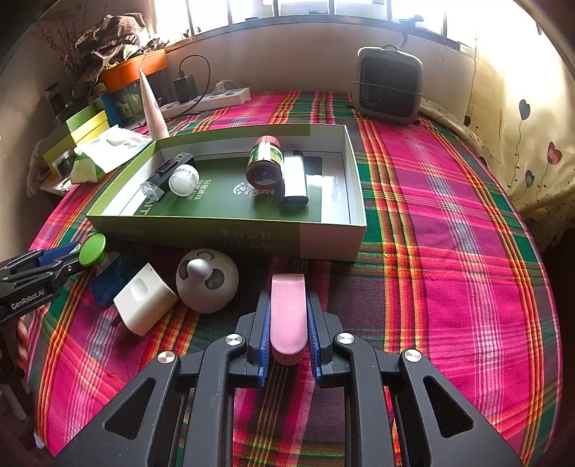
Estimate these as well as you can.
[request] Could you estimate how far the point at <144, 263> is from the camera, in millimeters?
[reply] About 147 millimeters
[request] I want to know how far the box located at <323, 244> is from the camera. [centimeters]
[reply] About 13.3 centimeters
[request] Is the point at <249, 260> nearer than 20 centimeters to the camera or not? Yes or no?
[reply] Yes
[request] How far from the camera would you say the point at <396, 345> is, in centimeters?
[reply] About 10.6 centimeters
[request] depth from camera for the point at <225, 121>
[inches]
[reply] About 12.9 inches
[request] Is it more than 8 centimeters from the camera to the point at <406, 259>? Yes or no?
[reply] Yes
